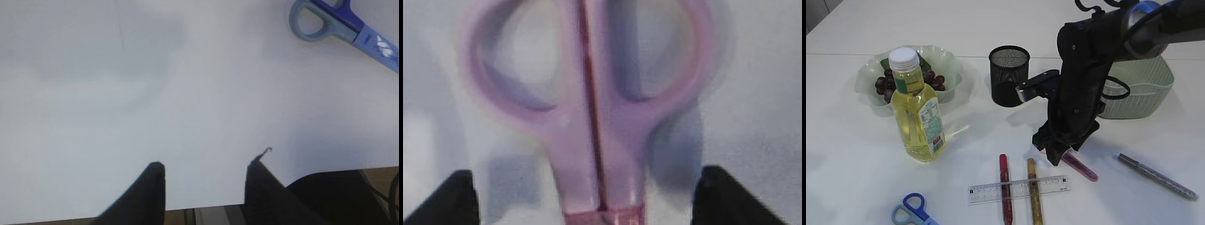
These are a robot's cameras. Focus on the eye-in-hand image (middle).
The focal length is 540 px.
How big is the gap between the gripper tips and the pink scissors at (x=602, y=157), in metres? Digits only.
0.008
